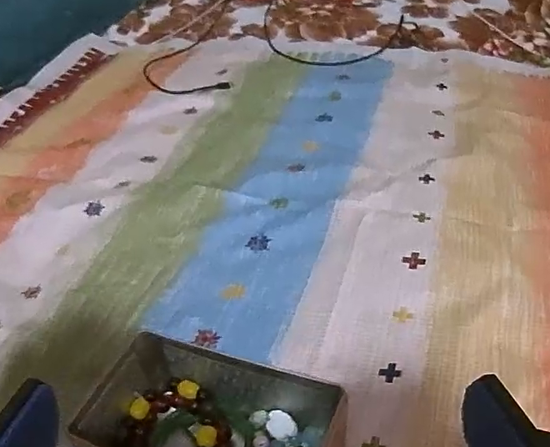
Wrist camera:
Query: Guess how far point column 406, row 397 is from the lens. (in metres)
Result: around 0.324 m
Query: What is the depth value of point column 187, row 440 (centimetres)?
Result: around 30.6 cm
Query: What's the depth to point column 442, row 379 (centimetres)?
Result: around 33.0 cm
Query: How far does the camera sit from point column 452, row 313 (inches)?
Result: around 14.7 in
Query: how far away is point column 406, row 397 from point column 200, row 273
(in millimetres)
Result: around 209 mm
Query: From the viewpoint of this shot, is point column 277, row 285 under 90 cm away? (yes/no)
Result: yes
